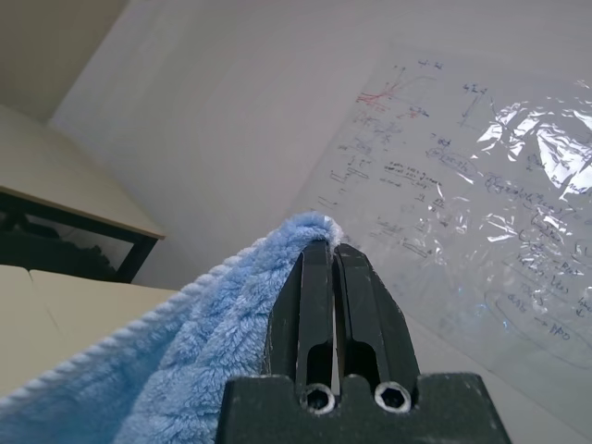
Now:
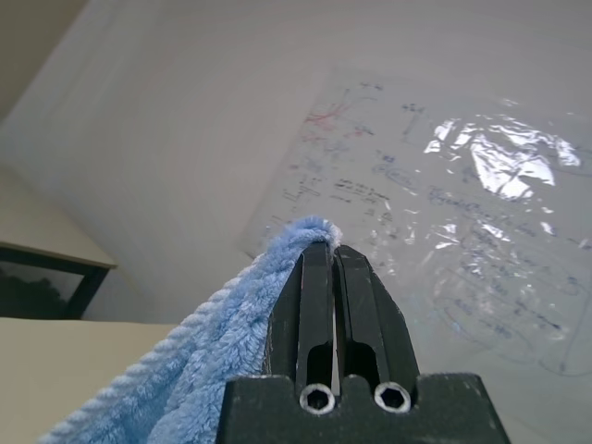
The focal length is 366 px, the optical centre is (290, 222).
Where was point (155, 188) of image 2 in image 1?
[203, 163]
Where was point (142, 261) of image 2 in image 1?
[188, 234]
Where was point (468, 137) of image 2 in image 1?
[535, 122]
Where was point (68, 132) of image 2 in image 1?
[122, 106]
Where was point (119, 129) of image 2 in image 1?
[170, 104]
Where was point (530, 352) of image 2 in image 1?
[591, 357]
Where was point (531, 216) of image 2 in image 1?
out of view
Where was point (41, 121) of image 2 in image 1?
[98, 95]
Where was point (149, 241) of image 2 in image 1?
[195, 216]
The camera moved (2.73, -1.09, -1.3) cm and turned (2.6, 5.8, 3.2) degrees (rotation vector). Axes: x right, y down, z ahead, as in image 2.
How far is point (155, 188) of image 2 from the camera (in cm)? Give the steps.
Same point in image 1: (203, 163)
Lens distortion: small
With the camera's turn undone = (203, 163) rotated by (-2.6, -5.8, -3.2) degrees = (161, 185)
Shift in x = 161 − 155 = 6 px, too small to triangulate
Estimated depth ≈ 157.5 cm
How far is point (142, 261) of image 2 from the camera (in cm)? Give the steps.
Same point in image 1: (188, 234)
Lens distortion: small
With the camera's turn undone = (188, 234) rotated by (-2.6, -5.8, -3.2) degrees = (148, 258)
Shift in x = 148 − 142 = 6 px, too small to triangulate
Estimated depth ≈ 149.3 cm
